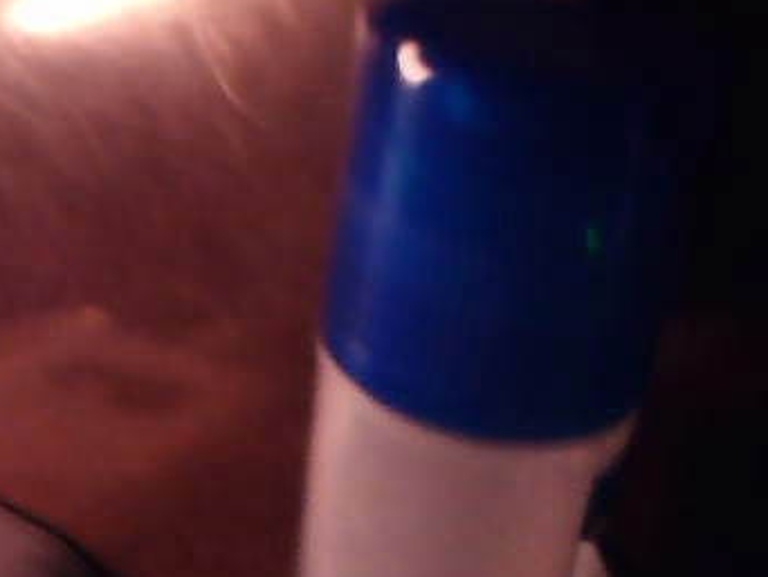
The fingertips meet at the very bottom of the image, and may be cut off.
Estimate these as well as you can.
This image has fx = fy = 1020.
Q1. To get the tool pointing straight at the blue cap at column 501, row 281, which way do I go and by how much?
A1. About 0.030 metres to the right and 0.019 metres up.

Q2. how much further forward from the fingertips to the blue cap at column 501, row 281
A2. About 0.016 metres, forward only.

